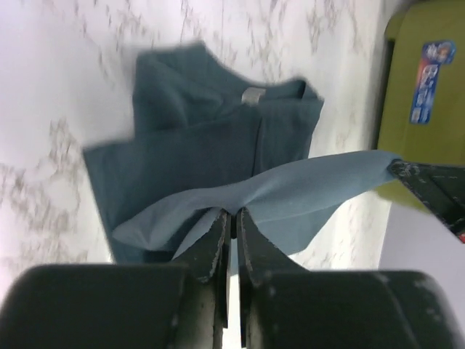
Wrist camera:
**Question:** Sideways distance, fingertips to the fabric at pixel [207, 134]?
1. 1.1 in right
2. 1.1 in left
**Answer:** 2

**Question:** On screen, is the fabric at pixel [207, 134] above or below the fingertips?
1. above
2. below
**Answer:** 1

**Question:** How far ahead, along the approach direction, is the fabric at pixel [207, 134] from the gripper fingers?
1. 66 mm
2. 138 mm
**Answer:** 2

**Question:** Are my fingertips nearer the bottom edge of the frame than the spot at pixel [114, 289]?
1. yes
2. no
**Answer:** 2

